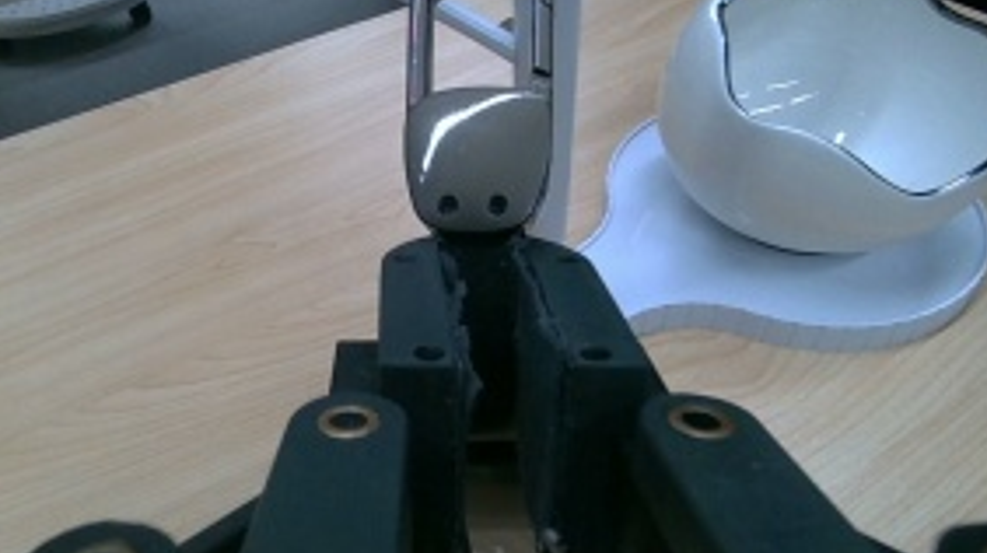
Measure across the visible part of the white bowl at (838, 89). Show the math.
Physical size ≈ 12.5 cm
Edge pixels: (693, 15), (973, 201)
Apparent size = √((973 - 693)² + (201 - 15)²) = 336 px
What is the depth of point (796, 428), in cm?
28.5
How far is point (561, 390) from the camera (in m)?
0.08
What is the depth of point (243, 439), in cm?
29.9
